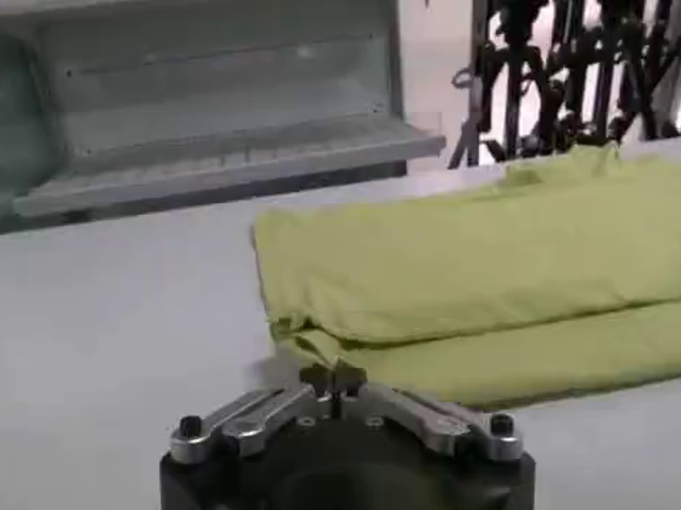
[request] the depth at the T-shirt at pixel 499,300? Give it in cm.
[reply] roughly 29.4 cm
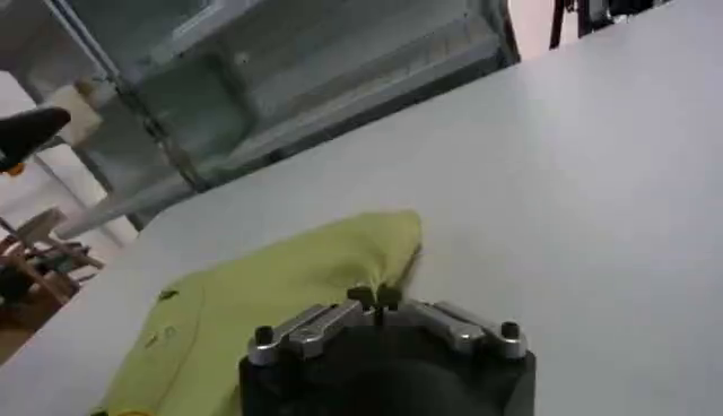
[request] the depth at the T-shirt at pixel 272,311? Give it in cm.
[reply] roughly 30.1 cm
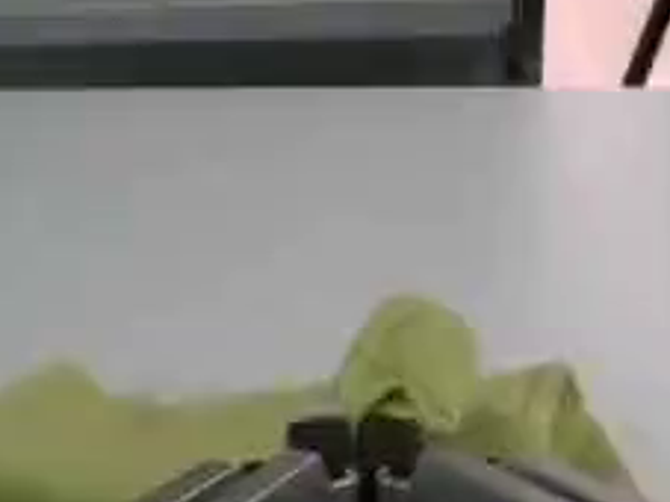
[request] the depth at point 258,243? Give it in cm.
[reply] roughly 38.2 cm
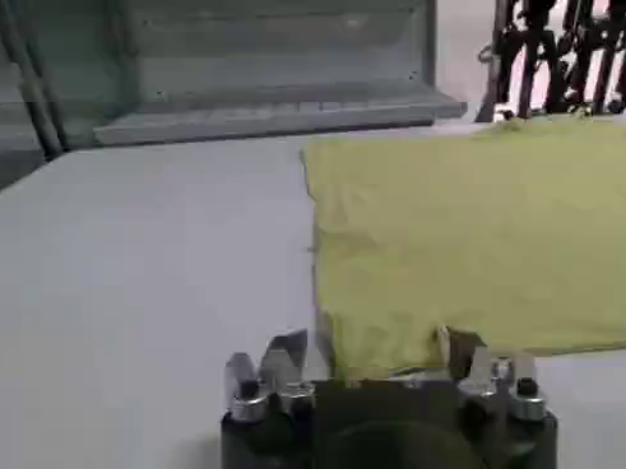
[request] the depth at point 213,125? Give it in cm.
[reply] roughly 104.0 cm
